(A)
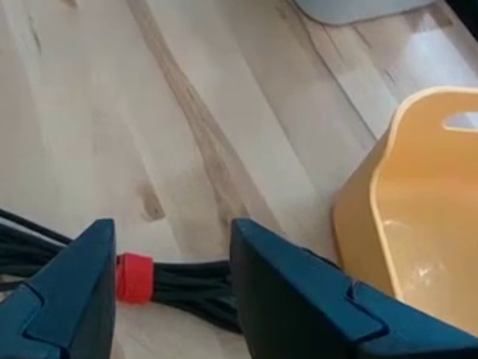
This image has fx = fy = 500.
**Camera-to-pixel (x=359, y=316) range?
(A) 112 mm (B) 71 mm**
(B)

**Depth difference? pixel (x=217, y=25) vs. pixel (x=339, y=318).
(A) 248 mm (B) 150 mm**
(A)

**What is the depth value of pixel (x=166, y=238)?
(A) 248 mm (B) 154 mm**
(A)

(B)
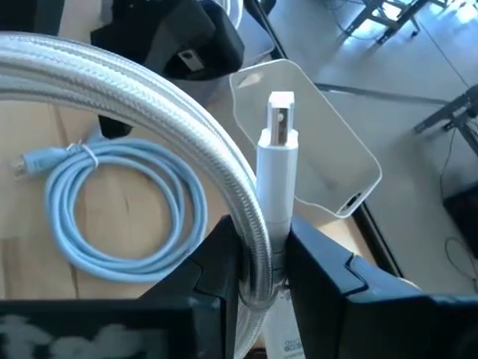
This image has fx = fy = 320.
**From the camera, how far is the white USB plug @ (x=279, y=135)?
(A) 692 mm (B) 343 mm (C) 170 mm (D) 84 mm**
(D)

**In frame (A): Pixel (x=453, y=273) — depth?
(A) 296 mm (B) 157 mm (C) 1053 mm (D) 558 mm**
(A)

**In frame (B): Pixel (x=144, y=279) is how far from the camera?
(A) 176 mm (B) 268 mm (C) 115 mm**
(B)

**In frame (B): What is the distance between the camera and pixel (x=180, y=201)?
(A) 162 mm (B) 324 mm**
(B)

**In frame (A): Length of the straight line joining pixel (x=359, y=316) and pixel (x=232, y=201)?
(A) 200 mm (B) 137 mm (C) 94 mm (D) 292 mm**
(A)

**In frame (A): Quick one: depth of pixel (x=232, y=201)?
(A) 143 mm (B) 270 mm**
(B)

